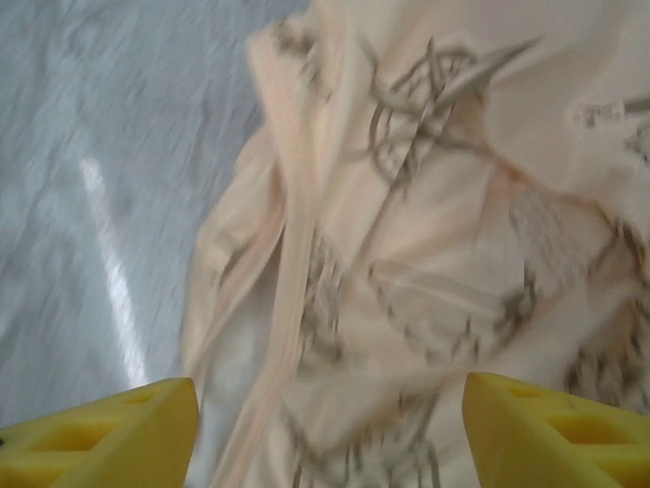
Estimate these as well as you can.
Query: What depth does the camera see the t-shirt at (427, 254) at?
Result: 0.182m.
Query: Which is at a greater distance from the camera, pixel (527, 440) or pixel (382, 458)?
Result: Pixel (382, 458).
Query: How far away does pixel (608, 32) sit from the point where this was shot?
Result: 0.184m.
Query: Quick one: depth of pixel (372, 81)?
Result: 0.169m.
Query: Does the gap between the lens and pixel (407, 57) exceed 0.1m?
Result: Yep.
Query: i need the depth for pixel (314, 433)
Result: 0.179m.
